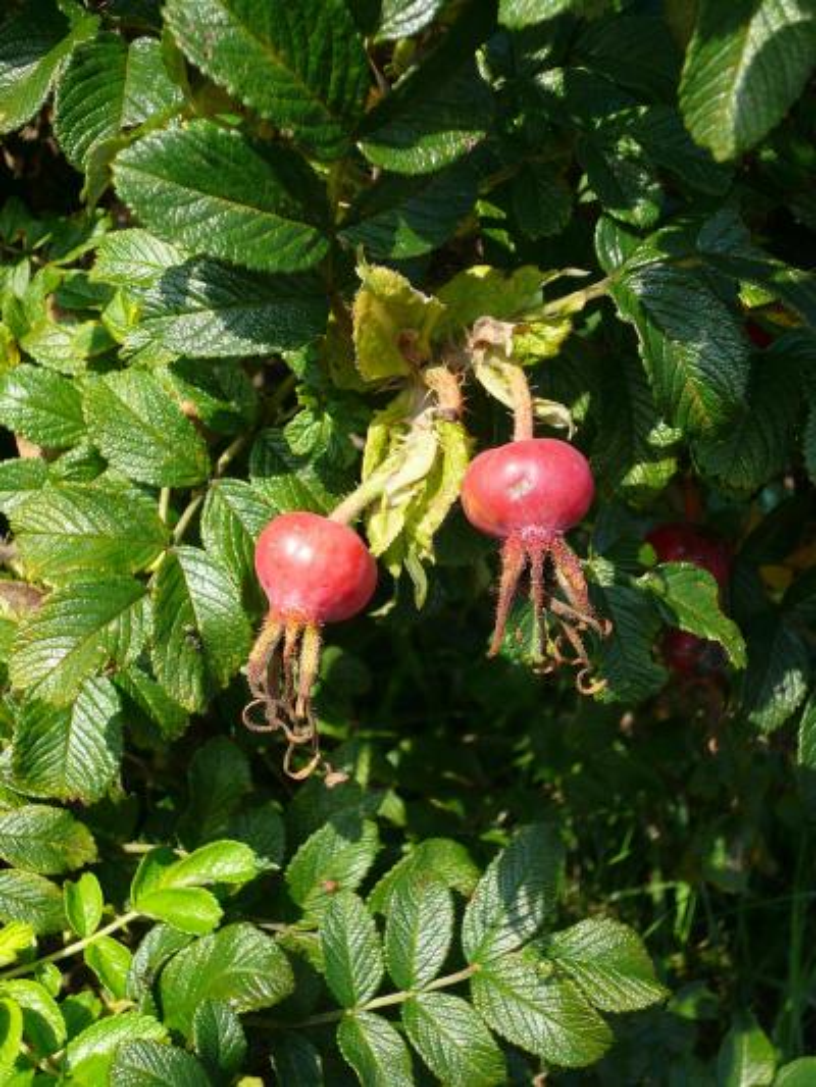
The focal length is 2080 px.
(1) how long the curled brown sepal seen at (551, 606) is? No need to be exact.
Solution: 33 mm
